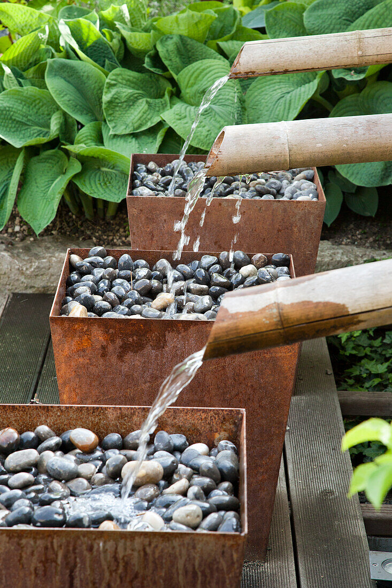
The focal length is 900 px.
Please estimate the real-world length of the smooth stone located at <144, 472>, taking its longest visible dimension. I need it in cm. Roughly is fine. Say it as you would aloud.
six centimetres
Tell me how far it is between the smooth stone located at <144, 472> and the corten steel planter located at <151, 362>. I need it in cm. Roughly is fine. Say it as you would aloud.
twenty-seven centimetres
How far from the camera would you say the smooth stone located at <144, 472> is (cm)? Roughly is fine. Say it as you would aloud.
one hundred twenty-eight centimetres
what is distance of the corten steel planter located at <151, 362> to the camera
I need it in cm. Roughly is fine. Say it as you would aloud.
one hundred fifty-one centimetres
